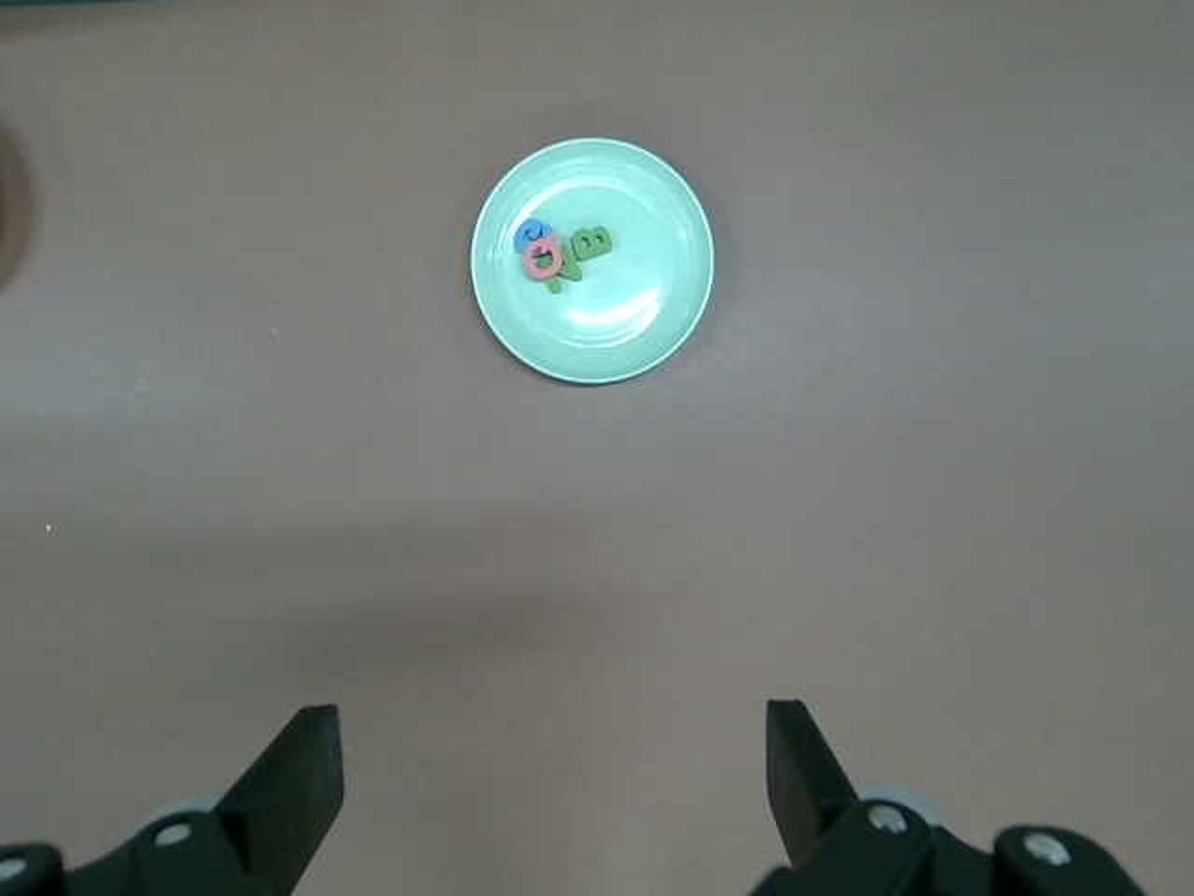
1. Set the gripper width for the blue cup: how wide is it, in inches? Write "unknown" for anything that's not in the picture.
unknown
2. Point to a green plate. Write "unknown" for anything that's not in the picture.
637,318
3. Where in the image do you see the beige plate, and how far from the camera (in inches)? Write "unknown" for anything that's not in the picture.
unknown
